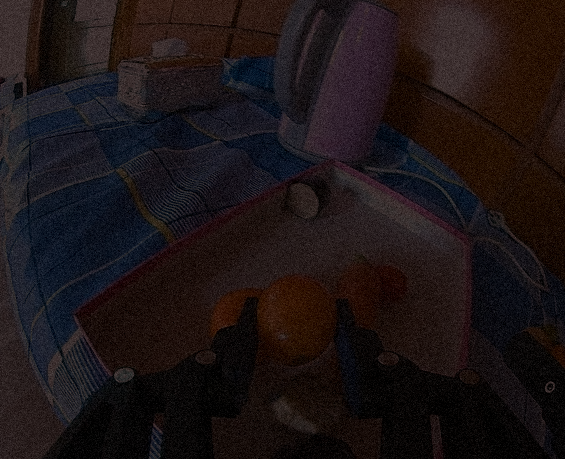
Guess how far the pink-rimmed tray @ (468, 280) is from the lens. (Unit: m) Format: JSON {"estimate_m": 0.201}
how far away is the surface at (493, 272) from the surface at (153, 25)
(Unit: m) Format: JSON {"estimate_m": 1.307}
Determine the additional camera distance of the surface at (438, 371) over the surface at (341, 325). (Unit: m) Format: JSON {"estimate_m": 0.053}
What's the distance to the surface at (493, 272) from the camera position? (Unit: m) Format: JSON {"estimate_m": 0.268}
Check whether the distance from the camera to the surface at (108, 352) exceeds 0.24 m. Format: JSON {"estimate": false}
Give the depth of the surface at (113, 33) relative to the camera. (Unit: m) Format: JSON {"estimate_m": 1.685}
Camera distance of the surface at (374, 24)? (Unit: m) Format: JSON {"estimate_m": 0.249}
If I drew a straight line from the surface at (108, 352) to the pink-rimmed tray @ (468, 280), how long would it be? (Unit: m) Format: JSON {"estimate_m": 0.277}
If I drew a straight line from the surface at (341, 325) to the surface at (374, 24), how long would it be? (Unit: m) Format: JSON {"estimate_m": 0.334}
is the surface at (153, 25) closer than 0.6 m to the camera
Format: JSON {"estimate": false}
